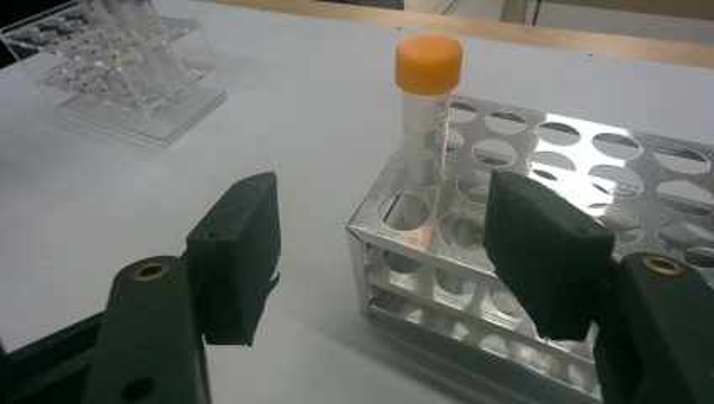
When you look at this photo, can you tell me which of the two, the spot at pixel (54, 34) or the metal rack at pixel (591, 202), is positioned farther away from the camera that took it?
The spot at pixel (54, 34)
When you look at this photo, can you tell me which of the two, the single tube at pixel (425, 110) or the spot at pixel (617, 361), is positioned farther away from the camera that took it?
The single tube at pixel (425, 110)
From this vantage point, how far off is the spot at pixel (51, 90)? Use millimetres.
382 millimetres
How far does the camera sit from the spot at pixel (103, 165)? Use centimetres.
29.2 centimetres
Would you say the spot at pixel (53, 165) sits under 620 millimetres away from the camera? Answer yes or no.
Yes
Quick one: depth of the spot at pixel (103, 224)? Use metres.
0.248 metres
